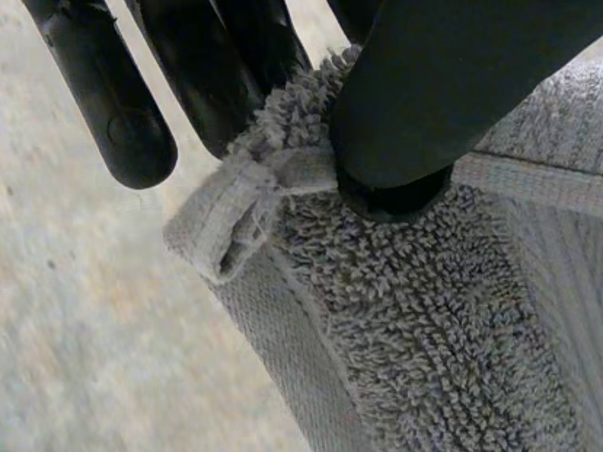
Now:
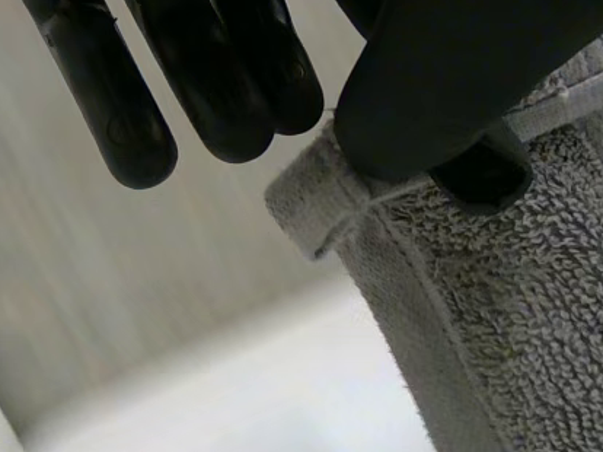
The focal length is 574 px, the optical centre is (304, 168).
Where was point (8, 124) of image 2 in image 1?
[127, 431]
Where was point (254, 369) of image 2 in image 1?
out of view
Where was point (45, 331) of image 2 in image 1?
out of view
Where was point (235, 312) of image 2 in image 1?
out of view
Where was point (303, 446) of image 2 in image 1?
out of view
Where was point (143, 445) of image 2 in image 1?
out of view
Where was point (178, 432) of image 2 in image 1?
out of view
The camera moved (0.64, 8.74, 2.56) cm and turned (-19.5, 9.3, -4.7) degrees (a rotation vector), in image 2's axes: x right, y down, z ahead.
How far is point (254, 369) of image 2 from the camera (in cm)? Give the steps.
Same point in image 1: out of view, so can't triangulate
Depth ~ 51.4 cm
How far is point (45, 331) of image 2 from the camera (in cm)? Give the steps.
Same point in image 1: out of view, so can't triangulate
Depth ~ 58.4 cm
